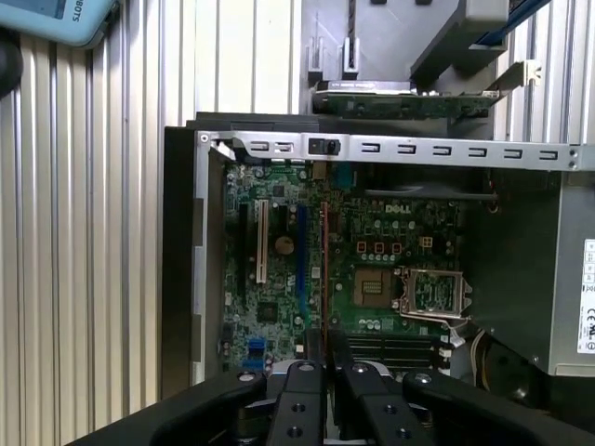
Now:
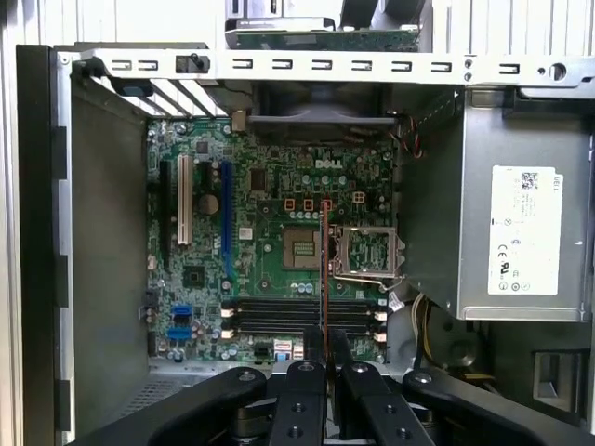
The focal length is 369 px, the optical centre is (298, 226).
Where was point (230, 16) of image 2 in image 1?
[310, 69]
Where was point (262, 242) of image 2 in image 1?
[333, 281]
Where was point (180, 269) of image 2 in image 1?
[255, 305]
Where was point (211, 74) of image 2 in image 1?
[341, 156]
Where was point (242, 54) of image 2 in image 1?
[369, 138]
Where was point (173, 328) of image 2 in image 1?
[247, 360]
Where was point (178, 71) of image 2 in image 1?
[310, 152]
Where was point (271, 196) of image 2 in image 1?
[343, 238]
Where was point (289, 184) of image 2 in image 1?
[360, 227]
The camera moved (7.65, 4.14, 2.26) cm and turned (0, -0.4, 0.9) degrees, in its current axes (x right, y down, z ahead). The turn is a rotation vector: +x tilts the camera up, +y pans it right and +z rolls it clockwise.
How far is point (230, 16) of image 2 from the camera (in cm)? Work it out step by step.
Match in image 1: (310, 69)
Lens distortion: small
Without the rotation = (310, 69) rotated by (0, 0.4, -0.9) degrees = (310, 69)
Shift in x = 310 - 230 = 80 px
Pixels from centre = 310 - 298 = 12 px
Depth = (focal length × move right - pixels from centre × move ahead) / shift = (369 × 7.65 - 12 × 2.26) / 80 = (2822.85 - 27.12) / 80 = 2795.73 / 80 = 34.9 cm
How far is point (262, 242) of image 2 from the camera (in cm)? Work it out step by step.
Match in image 1: (333, 281)
Lens distortion: small
Without the rotation = (333, 281) rotated by (0, 0.4, -0.9) degrees = (336, 280)
Shift in x = 336 - 262 = 74 px
Pixels from centre = 336 - 298 = 38 px
Depth = (focal length × move right - pixels from centre × move ahead) / shift = (369 × 7.65 - 38 × 2.26) / 74 = (2822.85 - 85.88) / 74 = 2736.97 / 74 = 37.0 cm
